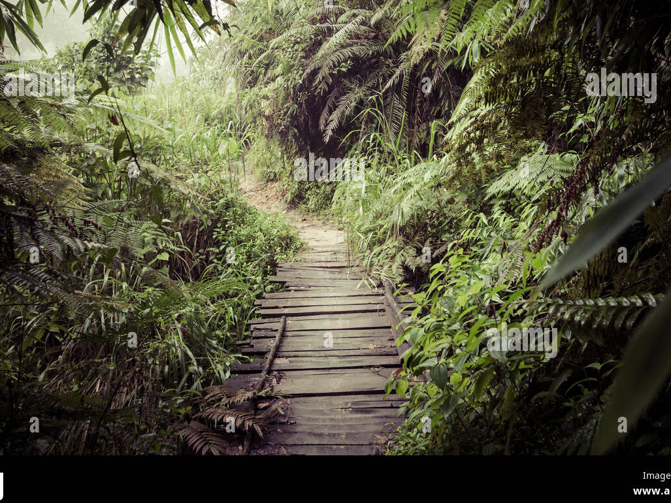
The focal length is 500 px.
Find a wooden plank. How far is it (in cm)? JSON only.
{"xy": [319, 382], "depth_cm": 320.9}
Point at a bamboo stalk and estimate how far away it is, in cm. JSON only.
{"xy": [264, 377], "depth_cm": 324.1}
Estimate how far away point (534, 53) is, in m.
1.810
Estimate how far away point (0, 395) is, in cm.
188.0
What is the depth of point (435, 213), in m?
4.770
